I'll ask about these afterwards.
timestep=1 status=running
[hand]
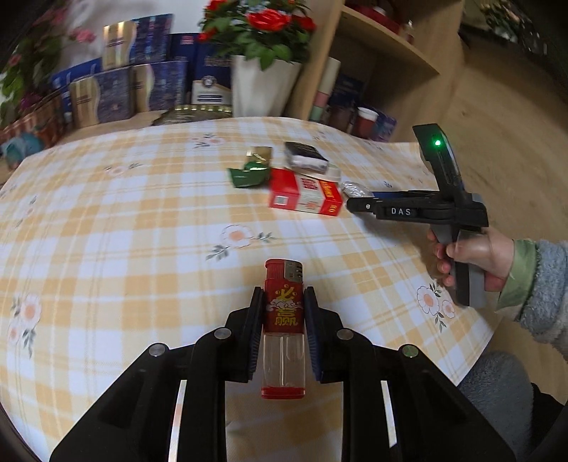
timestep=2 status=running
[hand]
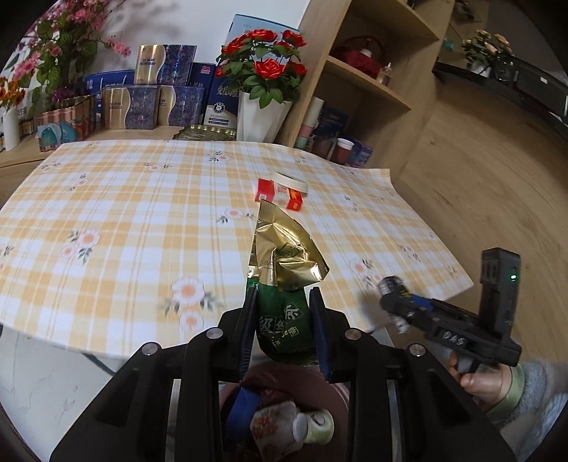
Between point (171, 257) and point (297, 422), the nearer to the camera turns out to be point (171, 257).
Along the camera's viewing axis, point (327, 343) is 7 cm out.
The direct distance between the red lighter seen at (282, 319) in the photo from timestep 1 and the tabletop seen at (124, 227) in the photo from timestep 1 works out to 19 cm.
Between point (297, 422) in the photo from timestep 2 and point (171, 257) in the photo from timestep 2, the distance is 40 cm.
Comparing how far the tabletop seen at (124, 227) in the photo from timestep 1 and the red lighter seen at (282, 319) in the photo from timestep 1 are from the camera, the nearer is the red lighter.
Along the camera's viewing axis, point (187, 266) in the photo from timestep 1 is 18 cm out.
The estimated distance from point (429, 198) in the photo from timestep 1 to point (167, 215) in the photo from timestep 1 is 27 cm.
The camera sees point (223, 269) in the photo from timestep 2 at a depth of 27 cm.
